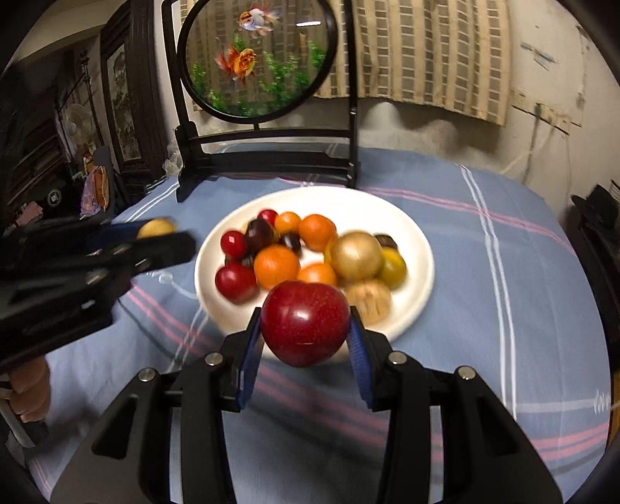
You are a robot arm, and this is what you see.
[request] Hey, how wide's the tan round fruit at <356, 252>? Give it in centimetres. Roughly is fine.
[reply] 5 centimetres
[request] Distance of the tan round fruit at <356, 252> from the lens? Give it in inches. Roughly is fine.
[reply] Roughly 8 inches.
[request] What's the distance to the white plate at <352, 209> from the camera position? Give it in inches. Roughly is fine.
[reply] Depth: 12 inches.
